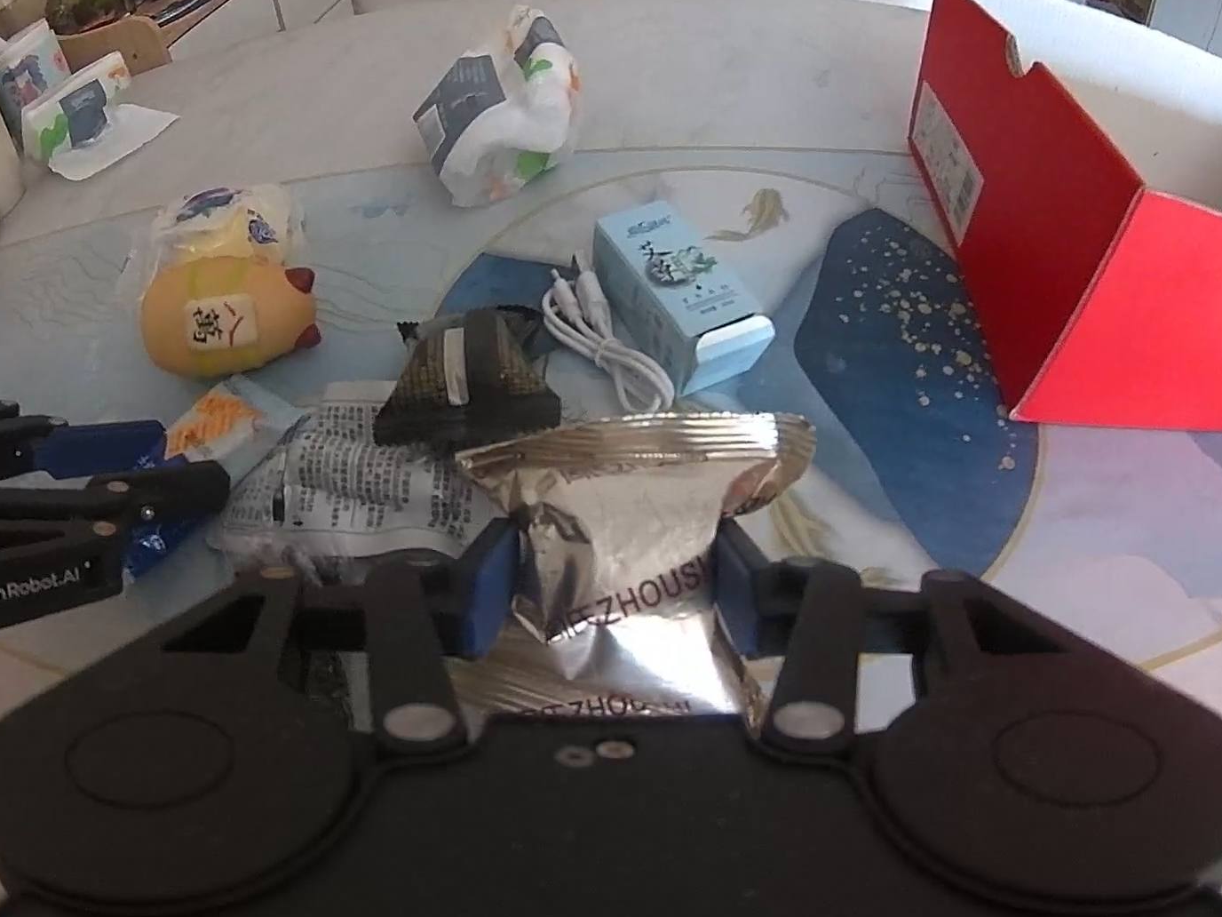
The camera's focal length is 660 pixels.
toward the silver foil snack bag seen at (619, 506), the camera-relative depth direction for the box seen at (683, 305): closer
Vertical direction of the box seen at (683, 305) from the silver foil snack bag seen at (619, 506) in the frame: up
